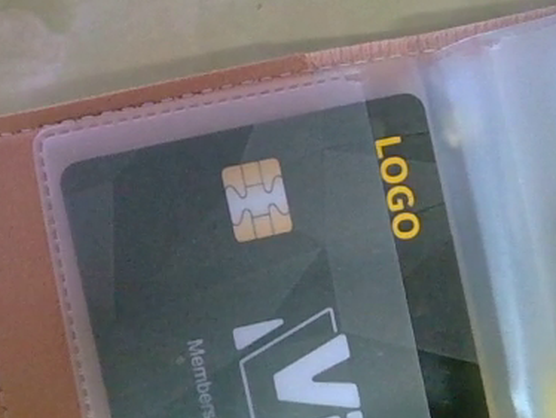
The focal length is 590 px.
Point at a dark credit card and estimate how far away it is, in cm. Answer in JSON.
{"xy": [269, 272], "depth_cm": 8.7}
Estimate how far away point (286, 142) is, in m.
0.087
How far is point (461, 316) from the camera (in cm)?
8.8
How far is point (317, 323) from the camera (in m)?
0.087
